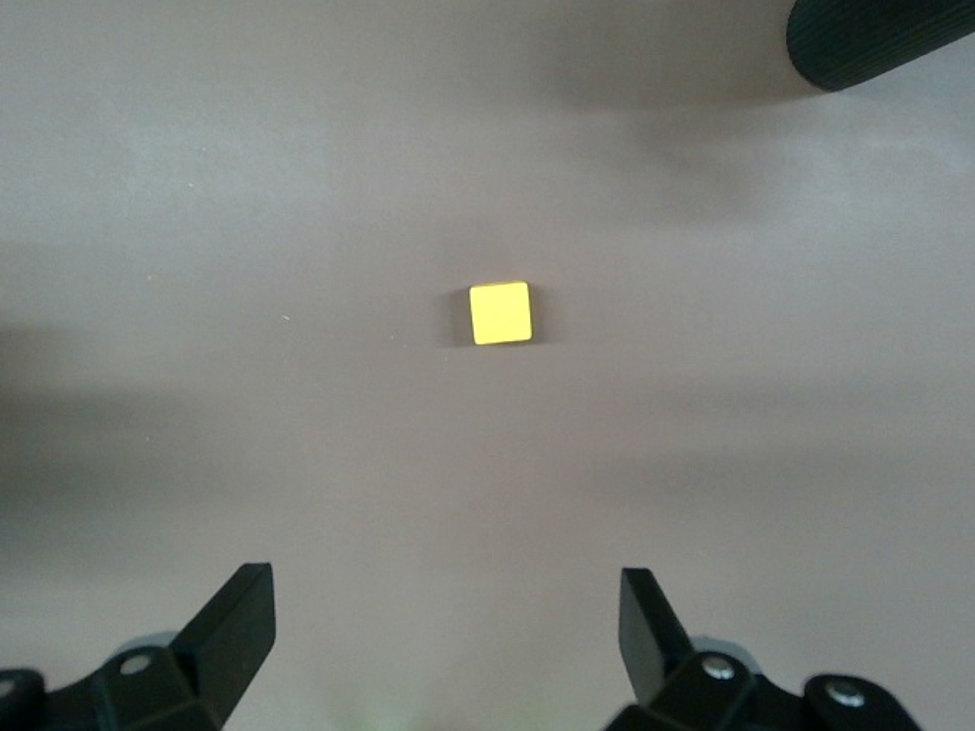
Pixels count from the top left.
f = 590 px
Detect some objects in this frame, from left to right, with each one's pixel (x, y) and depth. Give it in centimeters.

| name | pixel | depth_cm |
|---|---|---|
| yellow cube | [500, 312] | 50.7 |
| dark green ribbed cylinder | [837, 44] | 44.6 |

